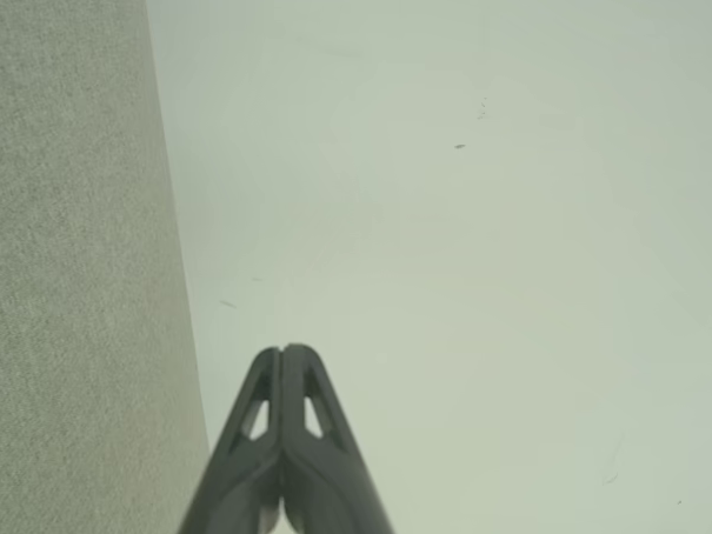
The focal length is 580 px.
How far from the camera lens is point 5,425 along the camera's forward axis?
0.656 feet

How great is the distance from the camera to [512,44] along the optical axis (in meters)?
0.486

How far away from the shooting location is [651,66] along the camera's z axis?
495 mm

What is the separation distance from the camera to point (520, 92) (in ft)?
1.641

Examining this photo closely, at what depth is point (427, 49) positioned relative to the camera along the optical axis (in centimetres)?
48.4

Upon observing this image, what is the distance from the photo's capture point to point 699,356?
57.0 cm

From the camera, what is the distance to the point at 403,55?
48.3 centimetres

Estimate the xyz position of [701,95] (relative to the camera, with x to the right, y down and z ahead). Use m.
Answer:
(0.269, -0.132, 0.501)

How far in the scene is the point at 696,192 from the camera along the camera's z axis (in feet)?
1.734

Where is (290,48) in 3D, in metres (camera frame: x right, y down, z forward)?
(-0.054, -0.173, 0.478)

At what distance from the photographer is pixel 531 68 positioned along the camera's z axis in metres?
0.494

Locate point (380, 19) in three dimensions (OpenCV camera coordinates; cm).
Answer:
(1.7, -19.0, 47.5)
